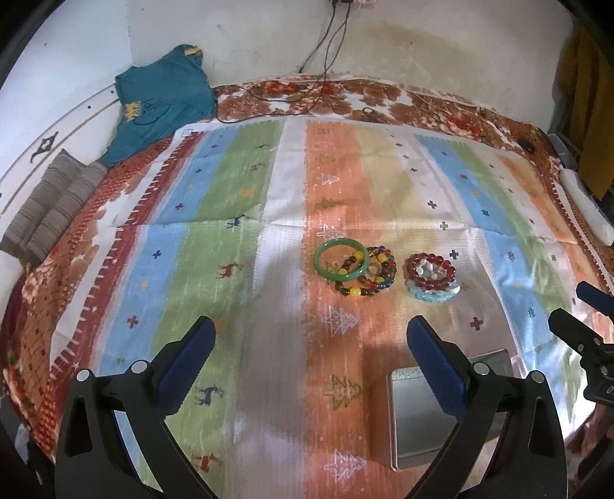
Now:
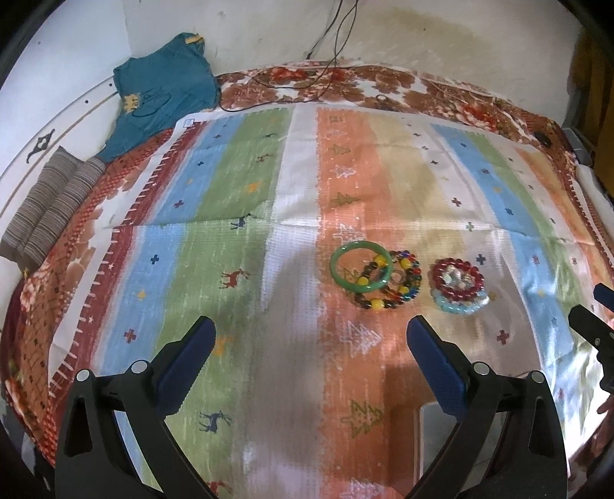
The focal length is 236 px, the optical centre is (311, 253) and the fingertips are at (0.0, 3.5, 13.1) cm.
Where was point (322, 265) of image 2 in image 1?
[306, 259]
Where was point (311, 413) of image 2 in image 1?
[296, 386]
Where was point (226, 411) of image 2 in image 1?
[219, 384]
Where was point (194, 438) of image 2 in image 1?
[189, 412]
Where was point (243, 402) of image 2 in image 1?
[235, 375]
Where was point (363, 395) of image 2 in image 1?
[343, 370]
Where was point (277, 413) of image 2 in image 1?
[266, 387]
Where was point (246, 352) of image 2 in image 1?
[238, 332]
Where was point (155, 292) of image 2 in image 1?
[157, 283]
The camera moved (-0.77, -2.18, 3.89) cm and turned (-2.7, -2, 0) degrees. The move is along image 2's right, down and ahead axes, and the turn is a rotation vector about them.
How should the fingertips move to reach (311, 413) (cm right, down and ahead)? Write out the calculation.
Match in image 1: (296, 386)
Lens distortion: too large to triangulate
Estimated depth ≈ 17.8 cm
Right of the camera ≈ 0.1 cm
Down from the camera ≈ 14.5 cm
From the fingertips = (right, down, depth) − fingertips = (0.1, 14.5, 17.8) − (0.0, 3.5, 13.1) = (0.1, 11.0, 4.7) cm
If I closed now, would that point be between the fingertips? no
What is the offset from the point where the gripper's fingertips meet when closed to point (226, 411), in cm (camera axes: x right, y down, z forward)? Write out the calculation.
Match in image 1: (219, 384)
Lens distortion: too large to triangulate
Estimated depth ≈ 17.6 cm
Right of the camera ≈ -8.0 cm
Down from the camera ≈ 14.9 cm
From the fingertips = (right, down, depth) − fingertips = (-8.0, 14.9, 17.6) − (0.0, 3.5, 13.1) = (-8.0, 11.4, 4.5) cm
If I closed now, would that point be between the fingertips? no
